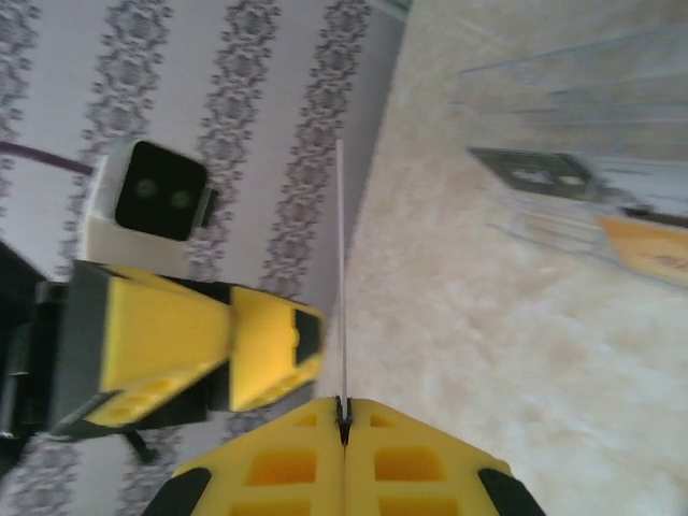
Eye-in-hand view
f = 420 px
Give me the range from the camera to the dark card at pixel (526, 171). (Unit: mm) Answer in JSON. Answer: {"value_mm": 280}
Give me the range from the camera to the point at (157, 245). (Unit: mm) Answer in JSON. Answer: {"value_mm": 202}
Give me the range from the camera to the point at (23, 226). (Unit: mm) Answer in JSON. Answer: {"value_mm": 519}
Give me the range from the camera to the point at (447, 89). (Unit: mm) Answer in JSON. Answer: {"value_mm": 479}
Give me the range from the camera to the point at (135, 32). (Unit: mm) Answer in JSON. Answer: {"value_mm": 533}
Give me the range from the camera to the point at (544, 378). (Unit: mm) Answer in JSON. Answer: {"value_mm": 301}
